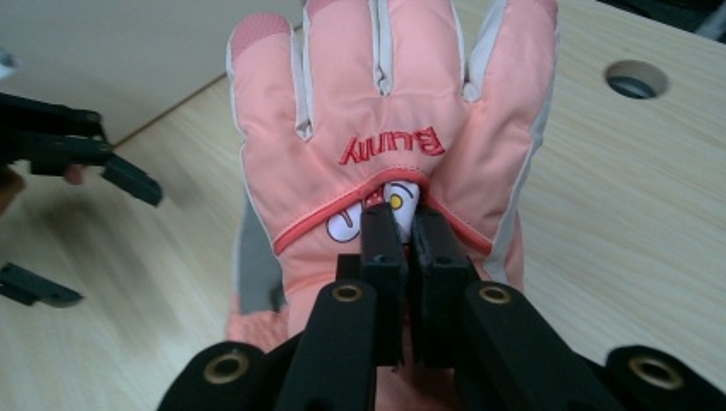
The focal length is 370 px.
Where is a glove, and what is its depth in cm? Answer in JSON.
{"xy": [372, 117], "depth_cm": 10.9}
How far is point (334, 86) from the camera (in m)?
0.116
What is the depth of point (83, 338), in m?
0.252
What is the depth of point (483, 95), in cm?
11.3
